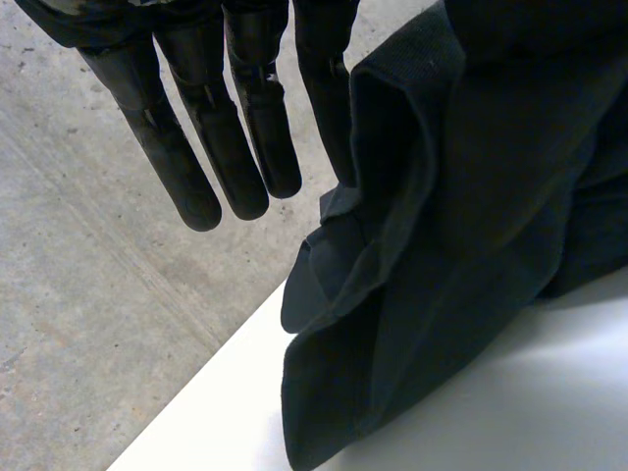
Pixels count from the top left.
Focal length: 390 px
nearer the camera, the spot at pixel (x=471, y=432) or the spot at pixel (x=218, y=303) - the spot at pixel (x=471, y=432)
distance the spot at pixel (x=218, y=303) to the spot at pixel (x=92, y=229) - 0.171 meters
the spot at pixel (x=124, y=287)–the spot at pixel (x=471, y=432) distance - 0.421 meters
camera distance difference the spot at pixel (x=247, y=307) vs the spot at pixel (x=103, y=422) - 0.119 meters
measured depth of the spot at pixel (x=92, y=229) - 0.442 meters
the spot at pixel (x=131, y=249) camera range - 0.459 meters
